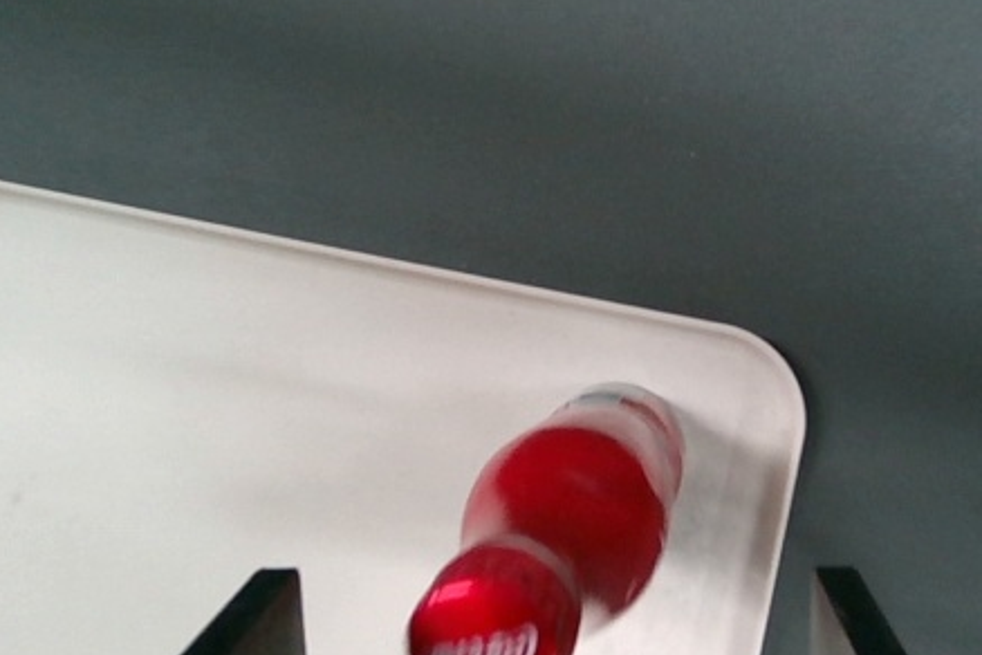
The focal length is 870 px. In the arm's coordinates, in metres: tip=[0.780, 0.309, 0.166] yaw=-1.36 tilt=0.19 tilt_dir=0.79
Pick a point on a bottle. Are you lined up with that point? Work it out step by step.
Bottle: pixel (570, 505)
Going straight down, the gripper lands at: (554, 573)
Error right in the image ≈ -0.002 m
Error up in the image ≈ 0.005 m
Image right, in the arm's axes = (cos(yaw), sin(yaw)) = (cos(-1.36), sin(-1.36)) = (0.209, -0.978)
Image up, in the arm's axes = (-sin(yaw), cos(yaw)) = (0.978, 0.209)
Move = error right · image right + error up · image up = -0.002 · (0.209, -0.978) + 0.005 · (0.978, 0.209) = (0.004, 0.003) m
Goal = tip + move = (0.780, 0.309) + (0.004, 0.003) = (0.784, 0.312) m
Length of the move = √(0.004² + 0.003²) = 0.005 m
Lined up (within 0.02 m)? 0.005 < 0.02, so yes
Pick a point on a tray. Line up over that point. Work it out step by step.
Tray: pixel (135, 409)
Going straight down, the gripper lands at: (554, 573)
Error right in the image ≈ -0.201 m
Error up in the image ≈ 0.012 m
Image right, in the arm's axes = (cos(yaw), sin(yaw)) = (cos(-1.36), sin(-1.36)) = (0.209, -0.978)
Image up, in the arm's axes = (-sin(yaw), cos(yaw)) = (0.978, 0.209)
Move = error right · image right + error up · image up = -0.201 · (0.209, -0.978) + 0.012 · (0.978, 0.209) = (-0.030, 0.199) m
Goal = tip + move = (0.780, 0.309) + (-0.030, 0.199) = (0.750, 0.508) m
Length of the move = √((-0.030)² + 0.199²) = 0.201 m
Lined up before moving (within 0.02 m)? 0.201 ≥ 0.02, so no
